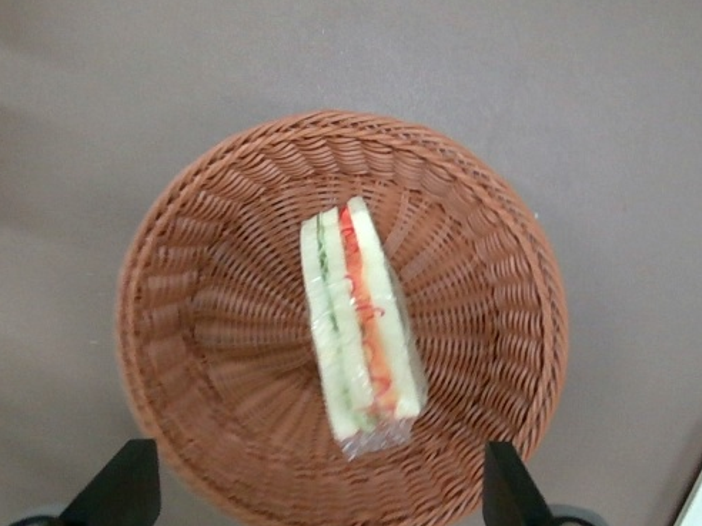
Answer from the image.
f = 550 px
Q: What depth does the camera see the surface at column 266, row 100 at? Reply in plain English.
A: 389 mm from the camera.
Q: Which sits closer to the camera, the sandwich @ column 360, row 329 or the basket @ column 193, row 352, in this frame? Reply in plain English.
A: It's the sandwich.
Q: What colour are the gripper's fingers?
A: Black
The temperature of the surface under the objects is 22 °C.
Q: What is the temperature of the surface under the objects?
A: The surface's temperature is 22 °C.
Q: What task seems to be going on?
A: The gripper seems to be picking up or placing an item of food.
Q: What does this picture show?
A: A wrapped sandwich lies in a round brown woven basket on a grey surface, with two dark gripper fingers at the bottom edge.
